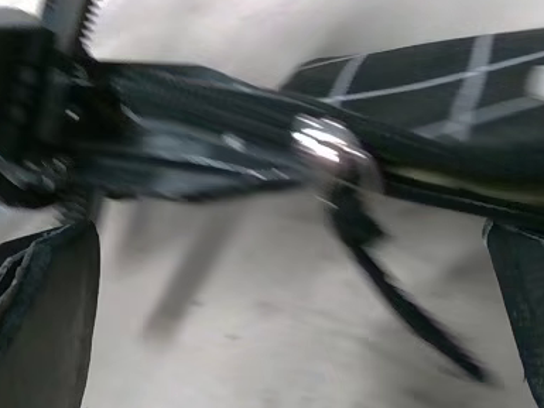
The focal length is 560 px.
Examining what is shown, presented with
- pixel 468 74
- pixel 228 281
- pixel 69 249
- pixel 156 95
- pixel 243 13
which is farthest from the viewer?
pixel 243 13

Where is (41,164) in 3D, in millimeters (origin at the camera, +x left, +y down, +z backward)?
(60, -10, -140)

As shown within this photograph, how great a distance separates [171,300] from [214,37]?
0.401 feet

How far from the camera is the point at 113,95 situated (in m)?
0.133

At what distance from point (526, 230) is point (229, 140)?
0.185ft

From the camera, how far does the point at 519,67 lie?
0.099 meters

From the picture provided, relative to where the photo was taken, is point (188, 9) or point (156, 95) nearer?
point (156, 95)

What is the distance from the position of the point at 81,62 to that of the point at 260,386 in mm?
102

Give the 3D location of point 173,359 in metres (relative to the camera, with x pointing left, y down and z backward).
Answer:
(0.032, 0.049, -0.177)

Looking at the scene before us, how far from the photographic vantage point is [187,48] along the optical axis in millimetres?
249

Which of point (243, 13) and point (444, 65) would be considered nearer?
point (444, 65)

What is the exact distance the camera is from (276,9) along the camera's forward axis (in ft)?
0.791

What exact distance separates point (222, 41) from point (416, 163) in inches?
6.83

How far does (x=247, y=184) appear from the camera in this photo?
118 mm

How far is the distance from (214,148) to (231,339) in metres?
0.076

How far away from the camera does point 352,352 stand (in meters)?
0.157

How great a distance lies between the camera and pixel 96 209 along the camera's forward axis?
0.539ft

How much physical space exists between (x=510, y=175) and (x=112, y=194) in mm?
105

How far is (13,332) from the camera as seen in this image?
0.201 ft

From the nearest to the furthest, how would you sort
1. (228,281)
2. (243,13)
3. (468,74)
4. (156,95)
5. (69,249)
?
(69,249)
(468,74)
(156,95)
(228,281)
(243,13)

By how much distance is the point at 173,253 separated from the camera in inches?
7.80

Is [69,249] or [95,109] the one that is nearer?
[69,249]

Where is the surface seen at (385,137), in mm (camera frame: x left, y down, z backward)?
(-18, -11, -93)
